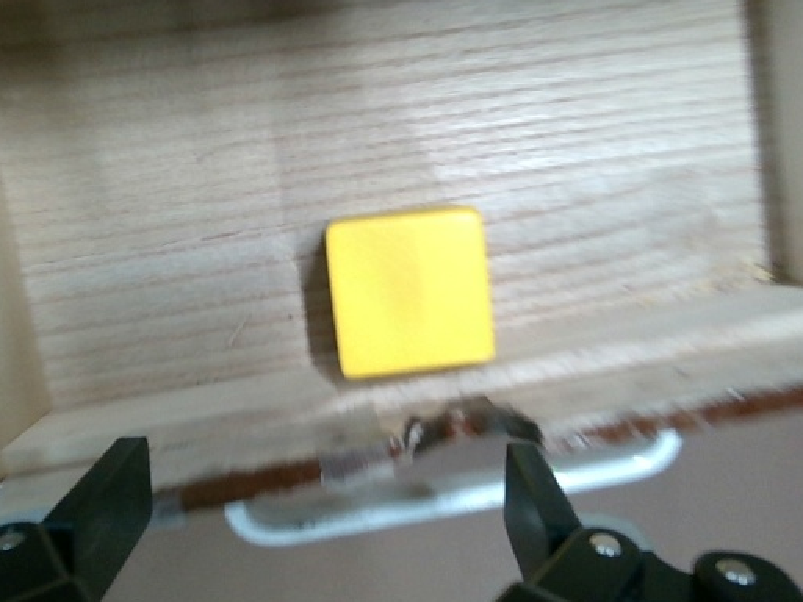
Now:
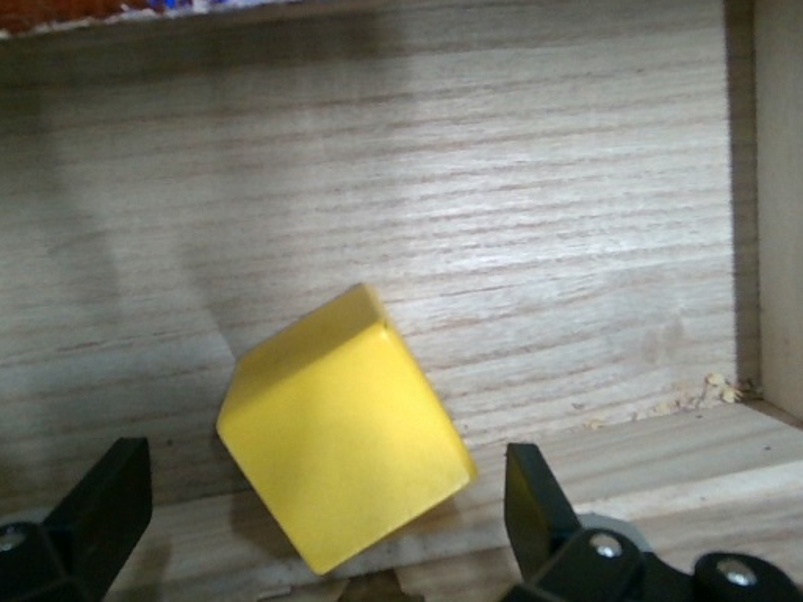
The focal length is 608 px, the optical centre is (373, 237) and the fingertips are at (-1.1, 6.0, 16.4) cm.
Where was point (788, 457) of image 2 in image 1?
out of view
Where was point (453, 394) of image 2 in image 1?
[521, 275]
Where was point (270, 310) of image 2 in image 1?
[369, 204]
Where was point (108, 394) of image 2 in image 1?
[241, 276]
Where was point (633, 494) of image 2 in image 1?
[679, 335]
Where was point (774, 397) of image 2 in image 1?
[798, 273]
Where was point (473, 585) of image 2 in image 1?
[550, 397]
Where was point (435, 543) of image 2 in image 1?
[515, 371]
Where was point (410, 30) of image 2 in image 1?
out of view
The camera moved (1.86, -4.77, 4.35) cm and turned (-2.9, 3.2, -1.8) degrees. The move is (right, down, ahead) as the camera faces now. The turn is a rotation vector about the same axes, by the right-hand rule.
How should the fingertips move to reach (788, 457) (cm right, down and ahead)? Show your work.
Match in image 1: out of view, so can't triangulate
Estimated depth ≈ 18.0 cm
Right of the camera = (x - centre x) * depth / focal length = (788 - 373) * 18.0 / 608 = 12.3 cm
Down from the camera = (y - centre y) * depth / focal length = (457 - 237) * 18.0 / 608 = 6.5 cm
Offset = (right, down, depth) - fingertips = (12.3, 6.5, 18.0) - (-1.1, 6.0, 16.4) = (13.4, 0.5, 1.6) cm
Between the fingers? no
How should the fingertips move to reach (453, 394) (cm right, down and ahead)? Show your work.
Match in image 1: (521, 275)
Lens distortion: small
Without the rotation = (521, 275) rotated by (2.9, -3.2, 1.8) degrees = (484, 248)
Disparity in y = 248 - 394 = -146 px
Pixels from centre = 248 - 237 = 11 px
Depth = (focal length * move down - pixels from centre * move ahead) / disparity = (608 * (-4.77) - 11 * 4.35) / (-146) = (-2900.16 - 47.85) / (-146) = -2948.01 / (-146) = 20.2 cm
Right of the camera = (x - centre x) * depth / focal length = (453 - 373) * 20.2 / 608 = 2.7 cm
Down from the camera = (y - centre y) * depth / focal length = (394 - 237) * 20.2 / 608 = 5.2 cm
Offset = (right, down, depth) - fingertips = (2.7, 5.2, 20.2) - (-1.1, 6.0, 16.4) = (3.8, -0.8, 3.8) cm
Between the fingers? no
